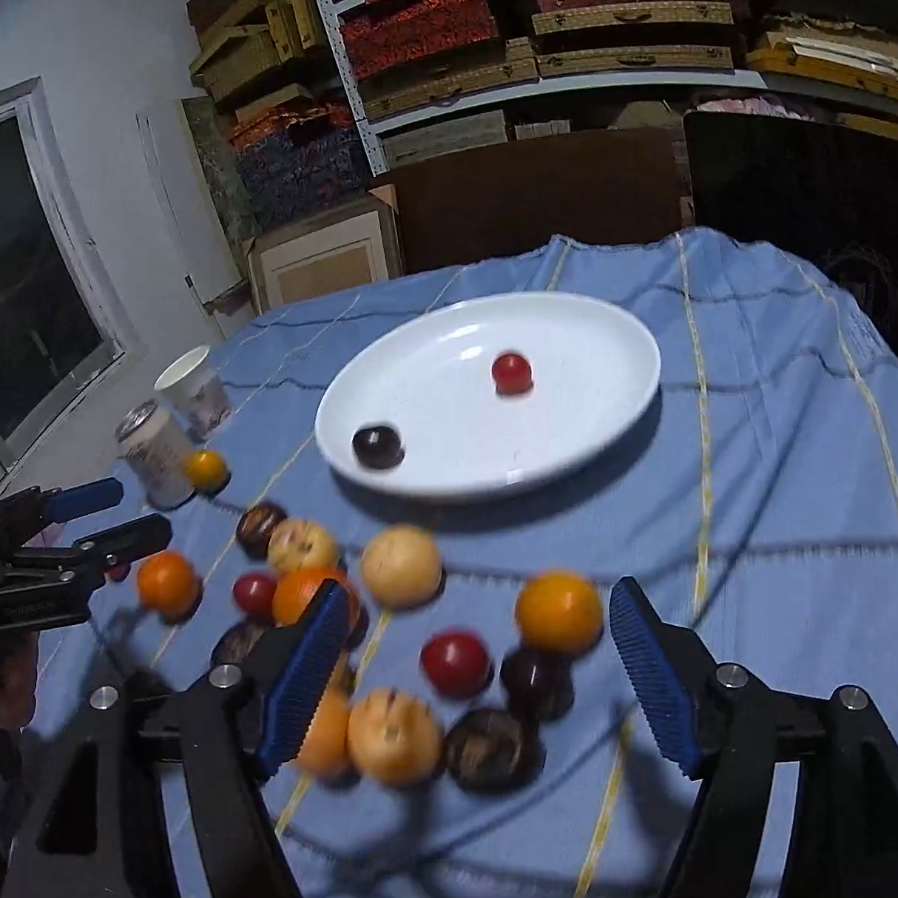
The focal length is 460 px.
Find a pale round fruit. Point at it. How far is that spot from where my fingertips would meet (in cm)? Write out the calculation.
Where the fingertips would meet: pixel (485, 593), depth ≈ 12.9 cm
Pale round fruit: pixel (402, 559), depth ≈ 21.9 cm
Ahead = object depth - fingertip depth = 21.9 - 12.9 = 9.0 cm
Right of the fingertips ≈ -4.0 cm
Down from the fingertips ≈ 0.8 cm
Straight-line distance = √(ahead² + right² + down²) = √(9.0² + (-4.0)² + 0.8²) = 9.9 cm
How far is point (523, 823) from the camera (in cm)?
13.9
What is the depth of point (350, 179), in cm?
127.0
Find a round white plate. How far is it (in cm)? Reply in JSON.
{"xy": [472, 442], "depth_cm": 30.9}
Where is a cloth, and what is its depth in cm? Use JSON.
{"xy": [801, 466], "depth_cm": 22.3}
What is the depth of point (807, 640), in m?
0.16
